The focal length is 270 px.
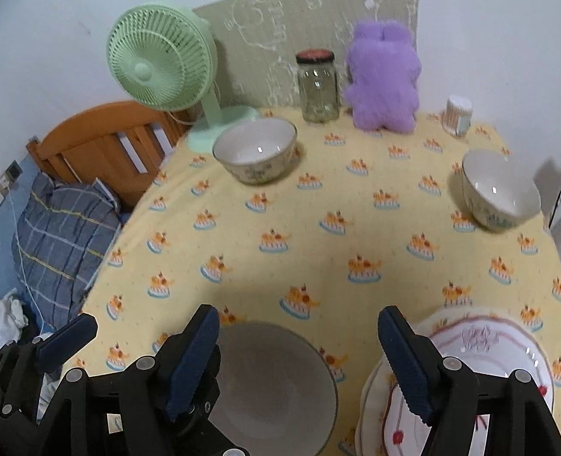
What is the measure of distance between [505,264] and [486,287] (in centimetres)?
5.3

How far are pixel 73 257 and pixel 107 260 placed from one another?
550mm

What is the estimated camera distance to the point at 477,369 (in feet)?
0.556

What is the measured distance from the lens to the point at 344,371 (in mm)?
224

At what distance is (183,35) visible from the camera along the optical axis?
0.286m

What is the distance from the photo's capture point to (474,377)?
5.6 centimetres

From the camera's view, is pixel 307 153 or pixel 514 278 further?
pixel 307 153

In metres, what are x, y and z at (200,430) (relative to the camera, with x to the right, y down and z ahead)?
(-0.028, 0.067, 0.067)

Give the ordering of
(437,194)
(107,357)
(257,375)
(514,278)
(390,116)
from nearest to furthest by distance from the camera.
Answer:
(257,375) → (514,278) → (107,357) → (437,194) → (390,116)

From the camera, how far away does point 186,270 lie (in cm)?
33.3

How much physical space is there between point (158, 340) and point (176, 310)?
0.144 feet

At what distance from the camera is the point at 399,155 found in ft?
1.326

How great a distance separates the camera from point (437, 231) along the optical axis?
0.302m

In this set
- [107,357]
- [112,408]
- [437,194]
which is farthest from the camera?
[437,194]

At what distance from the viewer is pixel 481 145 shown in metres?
0.397

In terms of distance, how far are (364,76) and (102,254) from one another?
0.914m

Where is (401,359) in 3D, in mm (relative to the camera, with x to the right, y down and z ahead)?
(43, 47, 80)

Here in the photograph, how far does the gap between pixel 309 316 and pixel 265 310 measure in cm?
4.9

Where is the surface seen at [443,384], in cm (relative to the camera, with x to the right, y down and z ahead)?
(5.0, 4.8, 6.0)

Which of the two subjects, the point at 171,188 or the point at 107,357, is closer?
the point at 107,357

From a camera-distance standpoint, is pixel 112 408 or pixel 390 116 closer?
pixel 112 408

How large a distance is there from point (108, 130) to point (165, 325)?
715 mm

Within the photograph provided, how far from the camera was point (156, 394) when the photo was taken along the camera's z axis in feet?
0.208
